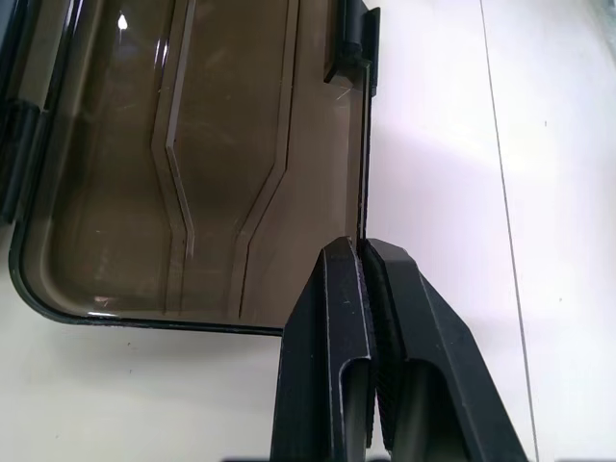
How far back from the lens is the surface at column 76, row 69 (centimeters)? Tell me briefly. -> Its depth is about 11.9 cm.
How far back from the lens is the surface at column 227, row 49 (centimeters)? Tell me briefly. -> Its depth is about 13.5 cm.
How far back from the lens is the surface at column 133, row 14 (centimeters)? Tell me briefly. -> Its depth is about 13.0 cm.
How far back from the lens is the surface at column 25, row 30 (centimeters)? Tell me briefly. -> Its depth is about 10.9 cm.
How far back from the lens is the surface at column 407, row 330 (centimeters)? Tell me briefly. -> Its depth is about 6.1 cm.
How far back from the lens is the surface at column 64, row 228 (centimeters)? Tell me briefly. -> Its depth is about 11.1 cm.
